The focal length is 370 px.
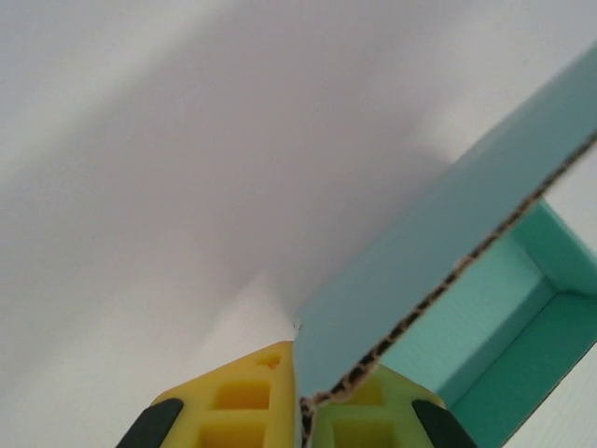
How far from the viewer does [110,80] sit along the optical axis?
0.752 feet

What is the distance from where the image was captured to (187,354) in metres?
0.209

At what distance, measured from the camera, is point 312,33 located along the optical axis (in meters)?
0.249

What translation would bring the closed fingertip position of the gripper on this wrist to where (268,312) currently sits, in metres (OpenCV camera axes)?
(-0.018, 0.018, 0.124)

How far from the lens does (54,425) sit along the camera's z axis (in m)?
0.197

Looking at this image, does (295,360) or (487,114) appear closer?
(295,360)

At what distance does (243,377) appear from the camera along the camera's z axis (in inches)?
2.82

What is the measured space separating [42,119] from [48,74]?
0.030 meters

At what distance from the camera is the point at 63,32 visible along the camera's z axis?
231mm

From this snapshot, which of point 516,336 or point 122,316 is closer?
point 122,316

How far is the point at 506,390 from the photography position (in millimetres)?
210

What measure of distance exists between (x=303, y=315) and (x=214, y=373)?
0.149m

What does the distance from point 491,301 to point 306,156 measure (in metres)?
0.150

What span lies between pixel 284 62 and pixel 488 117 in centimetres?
14.6

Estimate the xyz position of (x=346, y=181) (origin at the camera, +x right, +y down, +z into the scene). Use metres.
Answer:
(0.033, -0.027, 0.235)

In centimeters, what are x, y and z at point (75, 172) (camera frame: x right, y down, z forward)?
(-13.3, -3.1, 21.8)

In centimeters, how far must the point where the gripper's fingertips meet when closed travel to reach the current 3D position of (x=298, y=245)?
13.4

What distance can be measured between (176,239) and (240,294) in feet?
0.165

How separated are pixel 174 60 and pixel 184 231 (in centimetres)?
11.3

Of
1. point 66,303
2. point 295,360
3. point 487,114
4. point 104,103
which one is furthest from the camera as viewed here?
point 487,114

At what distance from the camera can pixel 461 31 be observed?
0.858 feet

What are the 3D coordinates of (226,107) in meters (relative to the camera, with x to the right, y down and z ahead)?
(-0.044, -0.074, 0.234)

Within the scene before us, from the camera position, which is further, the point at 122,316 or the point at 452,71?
the point at 452,71

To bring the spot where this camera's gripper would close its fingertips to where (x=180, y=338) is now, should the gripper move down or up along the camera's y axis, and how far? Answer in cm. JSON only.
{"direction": "down", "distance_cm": 3.1}

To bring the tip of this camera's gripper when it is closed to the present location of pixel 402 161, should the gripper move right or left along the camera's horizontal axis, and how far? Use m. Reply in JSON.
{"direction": "right", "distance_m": 0.069}

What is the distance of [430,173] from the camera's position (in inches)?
9.52

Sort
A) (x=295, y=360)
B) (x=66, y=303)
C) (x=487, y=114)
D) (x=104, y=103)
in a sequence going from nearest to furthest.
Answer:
(x=295, y=360)
(x=66, y=303)
(x=104, y=103)
(x=487, y=114)
